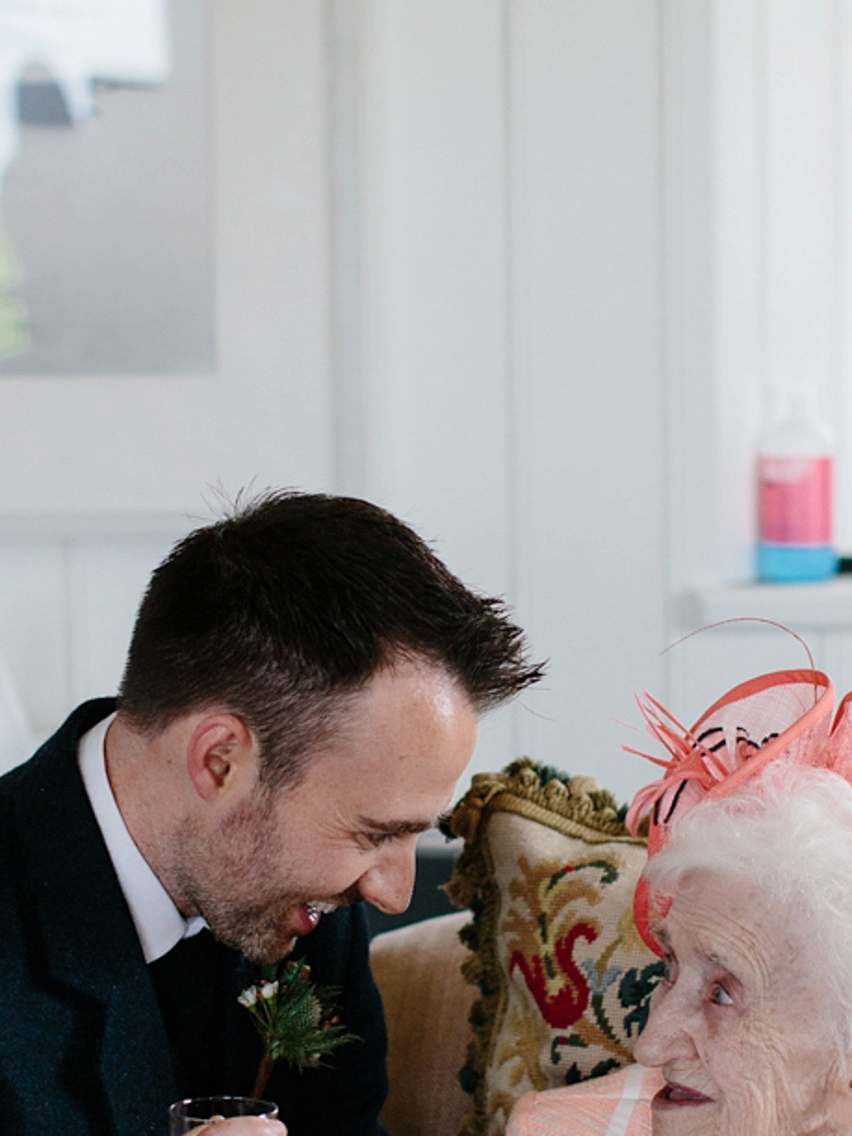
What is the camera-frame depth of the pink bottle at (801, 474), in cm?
265.4
